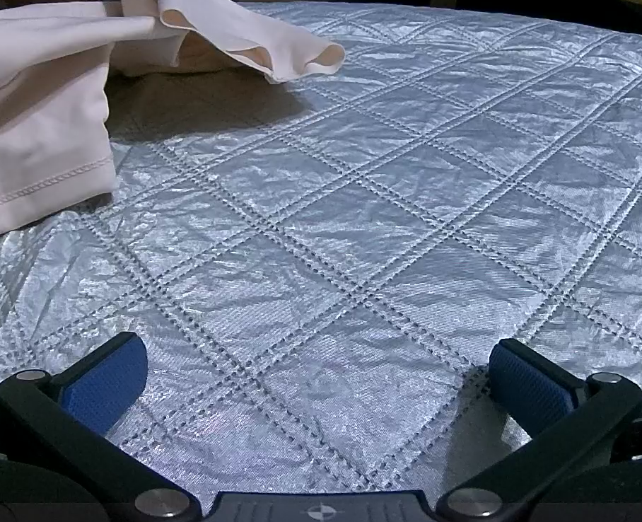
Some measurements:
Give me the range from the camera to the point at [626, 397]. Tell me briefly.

Estimated at 0.077 metres.

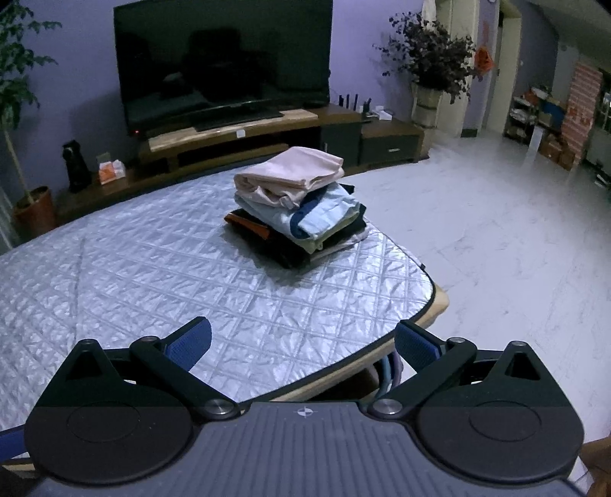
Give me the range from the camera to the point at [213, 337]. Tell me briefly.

Estimated at 0.400 metres.

